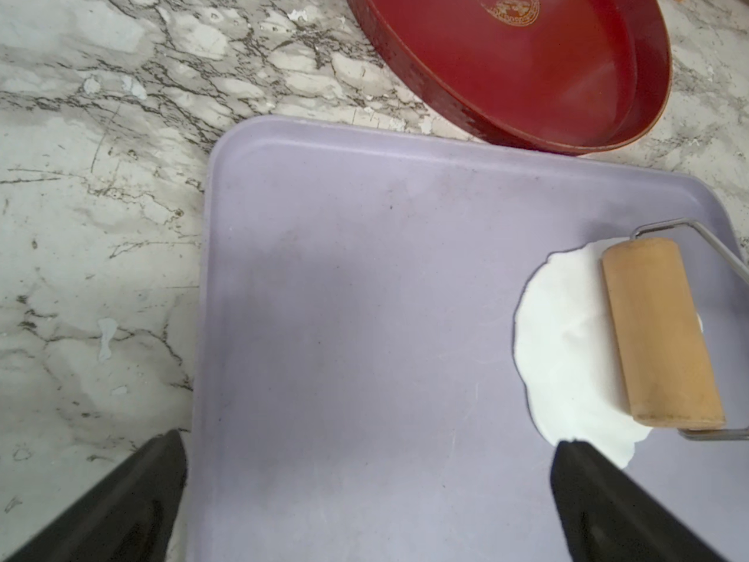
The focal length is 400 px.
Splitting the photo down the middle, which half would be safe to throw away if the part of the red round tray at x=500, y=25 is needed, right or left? left
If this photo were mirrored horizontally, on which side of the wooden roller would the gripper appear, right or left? right
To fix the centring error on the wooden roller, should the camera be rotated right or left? right
